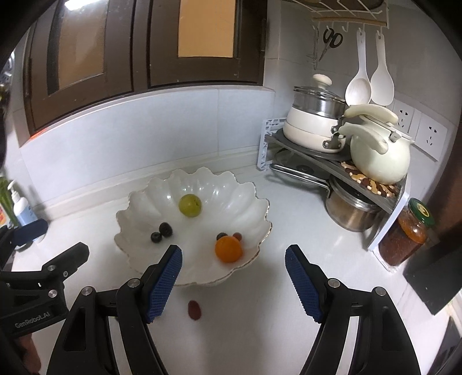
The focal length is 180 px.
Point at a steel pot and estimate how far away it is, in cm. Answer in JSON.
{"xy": [355, 213], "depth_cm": 32.6}
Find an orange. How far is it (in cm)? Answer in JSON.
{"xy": [228, 249], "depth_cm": 27.4}
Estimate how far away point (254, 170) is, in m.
0.555
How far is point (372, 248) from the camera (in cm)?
28.5
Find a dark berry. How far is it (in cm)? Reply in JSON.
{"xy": [166, 229], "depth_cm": 31.3}
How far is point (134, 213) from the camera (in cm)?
31.8
